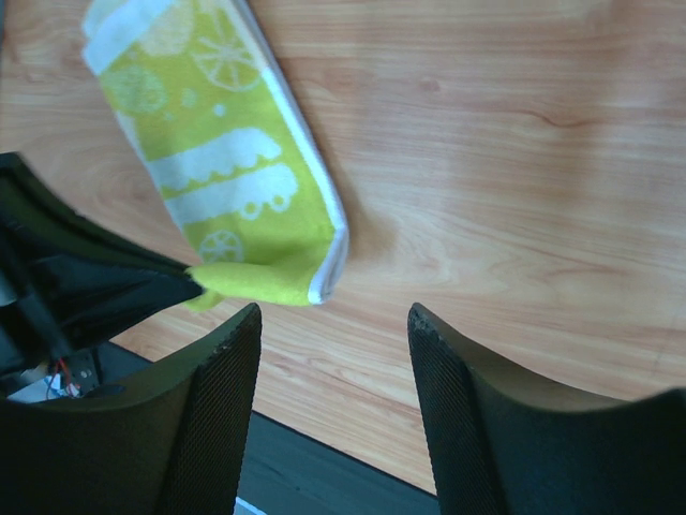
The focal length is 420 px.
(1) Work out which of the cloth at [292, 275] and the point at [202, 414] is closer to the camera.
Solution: The point at [202, 414].
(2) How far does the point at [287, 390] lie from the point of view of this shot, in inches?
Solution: ~13in.
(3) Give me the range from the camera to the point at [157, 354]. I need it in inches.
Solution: ~16in.
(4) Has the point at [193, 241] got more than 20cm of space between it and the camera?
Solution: Yes.
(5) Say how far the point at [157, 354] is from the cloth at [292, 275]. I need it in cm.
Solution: ~25cm.
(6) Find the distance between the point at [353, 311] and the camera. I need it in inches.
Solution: ~10in.
